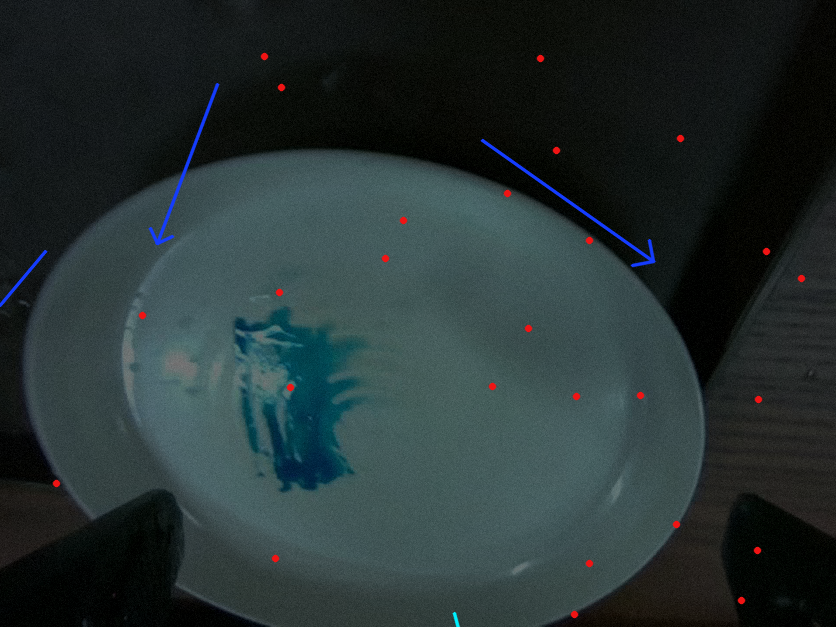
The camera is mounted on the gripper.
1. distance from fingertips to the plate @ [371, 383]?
The plate @ [371, 383] is 7.4 cm away.
